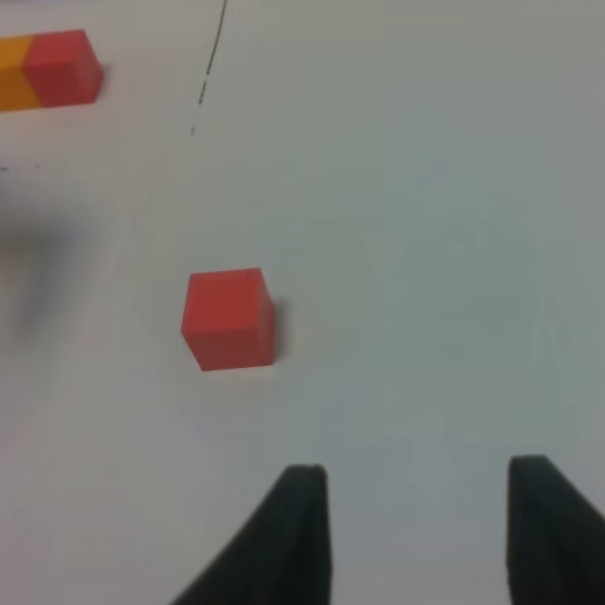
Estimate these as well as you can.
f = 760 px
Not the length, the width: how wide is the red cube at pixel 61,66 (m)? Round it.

0.05 m.

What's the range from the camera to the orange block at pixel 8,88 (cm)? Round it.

55 cm.

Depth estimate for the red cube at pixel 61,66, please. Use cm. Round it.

54 cm.

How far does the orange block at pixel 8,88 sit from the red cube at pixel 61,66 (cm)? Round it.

5 cm.

